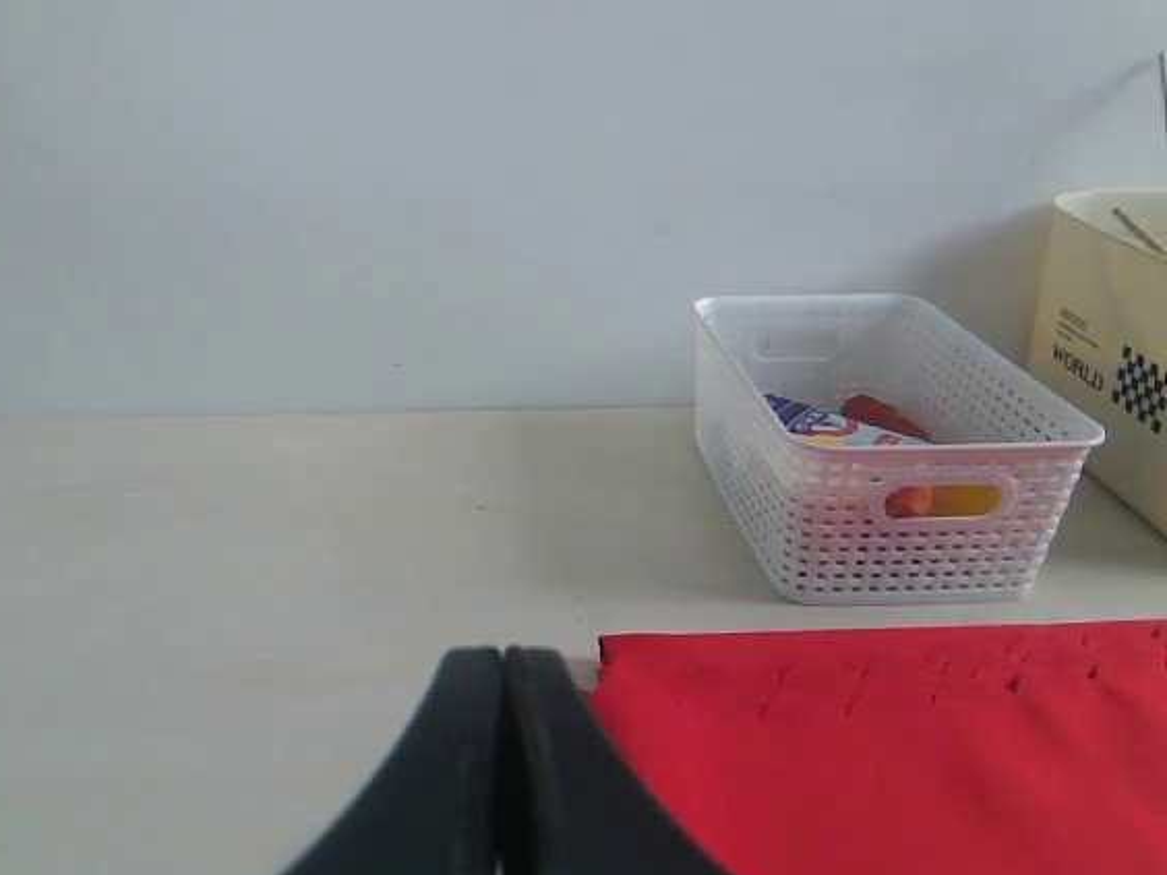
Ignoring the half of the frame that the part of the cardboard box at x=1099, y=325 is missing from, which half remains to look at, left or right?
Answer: right
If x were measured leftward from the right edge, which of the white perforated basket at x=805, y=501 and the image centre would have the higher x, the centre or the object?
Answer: the centre
